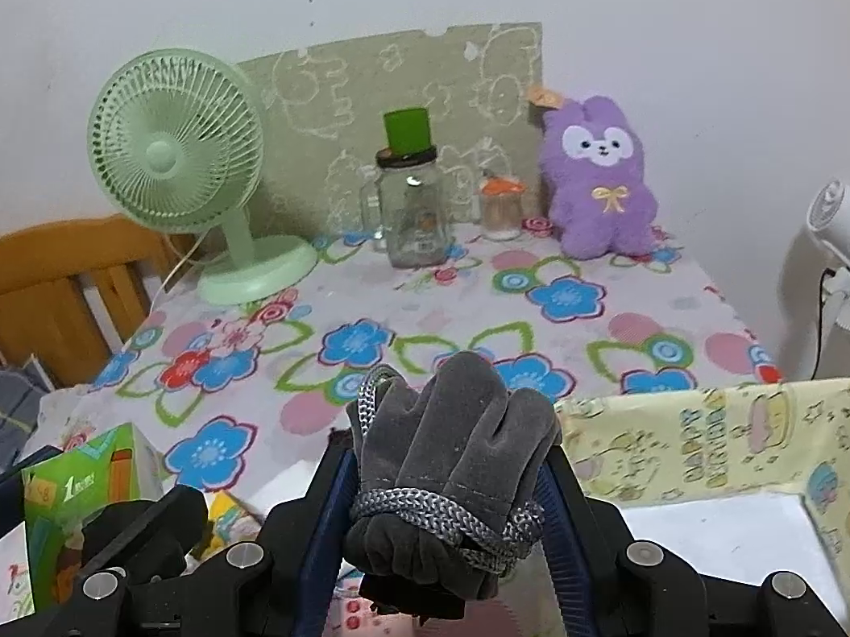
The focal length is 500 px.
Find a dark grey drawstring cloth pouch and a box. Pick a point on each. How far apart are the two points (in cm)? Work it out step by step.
Dark grey drawstring cloth pouch: pixel (449, 457), depth ≈ 10.4 cm
Box: pixel (114, 467), depth ≈ 12.6 cm
Difference across the image ≈ 10.5 cm
Depth difference = 12.6 - 10.4 = 2.2 cm
Distance = √(difference across the image² + depth difference²) = √(10.5² + 2.2²) = 10.7 cm
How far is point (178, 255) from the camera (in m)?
0.70
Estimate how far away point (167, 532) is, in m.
0.12
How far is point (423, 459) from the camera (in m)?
0.10
